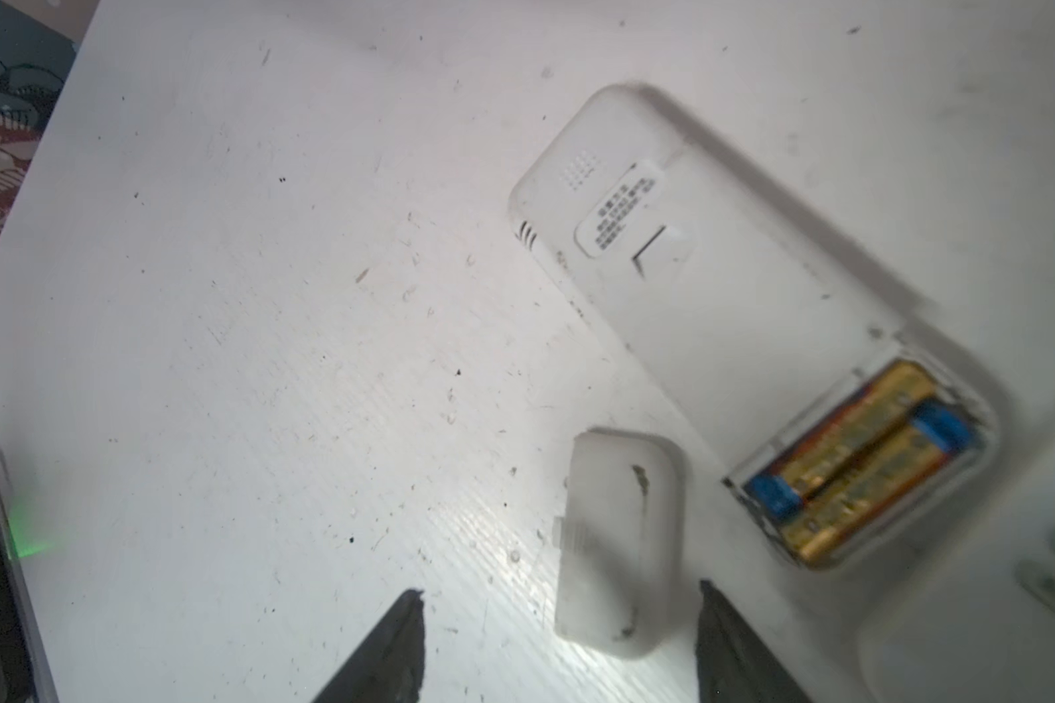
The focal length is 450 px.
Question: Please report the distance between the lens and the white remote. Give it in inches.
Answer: 4.4

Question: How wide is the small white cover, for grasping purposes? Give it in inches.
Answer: 1.3

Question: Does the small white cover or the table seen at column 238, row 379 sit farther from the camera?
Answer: table

